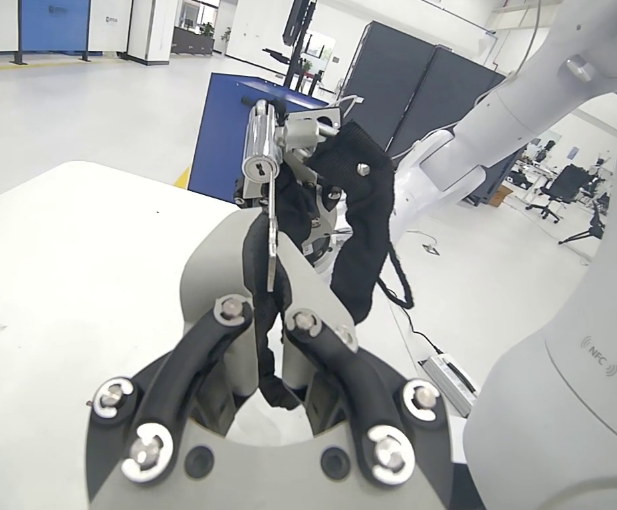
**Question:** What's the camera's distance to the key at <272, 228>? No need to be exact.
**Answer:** ~13 centimeters

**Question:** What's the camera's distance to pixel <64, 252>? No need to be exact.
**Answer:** ~41 centimeters

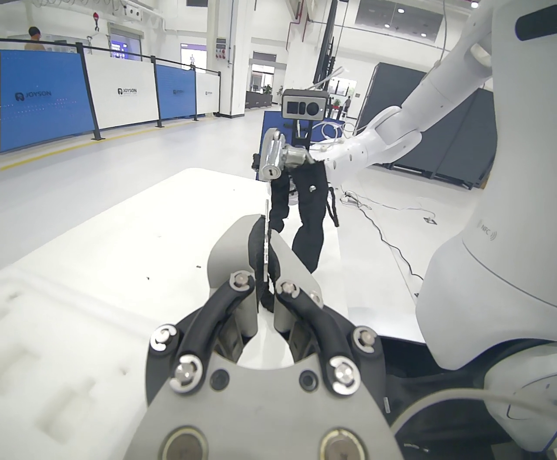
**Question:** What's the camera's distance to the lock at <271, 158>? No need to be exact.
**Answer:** ~19 centimeters

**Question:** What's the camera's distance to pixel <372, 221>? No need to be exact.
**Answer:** ~207 centimeters

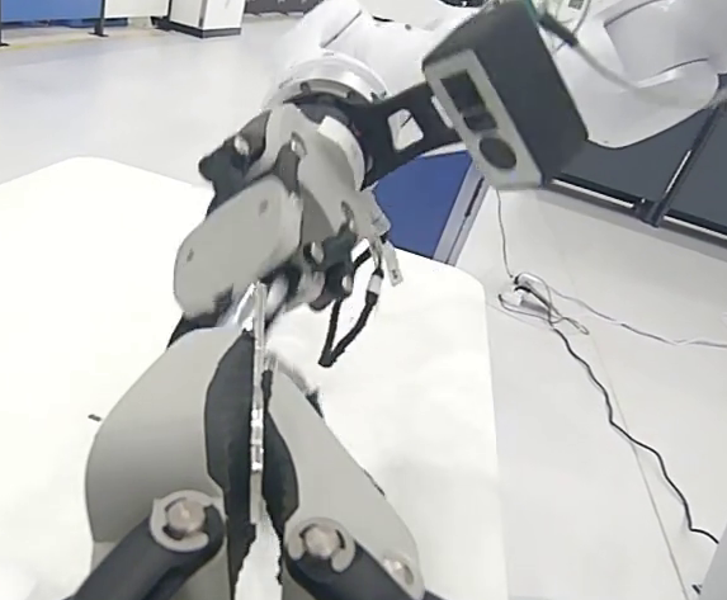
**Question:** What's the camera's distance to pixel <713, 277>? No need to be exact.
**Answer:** ~369 centimeters

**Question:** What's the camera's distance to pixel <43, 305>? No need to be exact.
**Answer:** ~49 centimeters

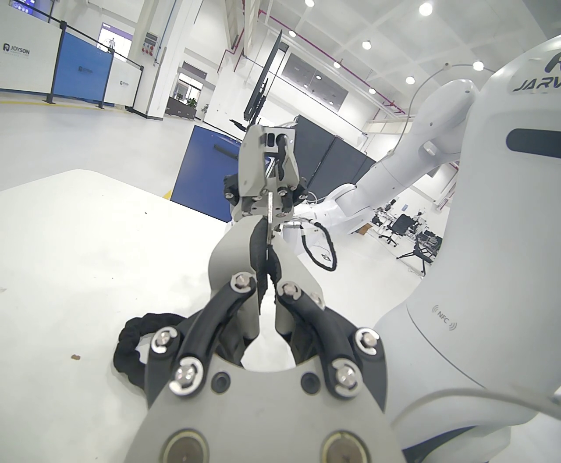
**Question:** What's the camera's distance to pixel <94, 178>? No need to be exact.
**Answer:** ~56 centimeters

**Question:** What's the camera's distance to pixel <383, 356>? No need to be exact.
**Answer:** ~7 centimeters

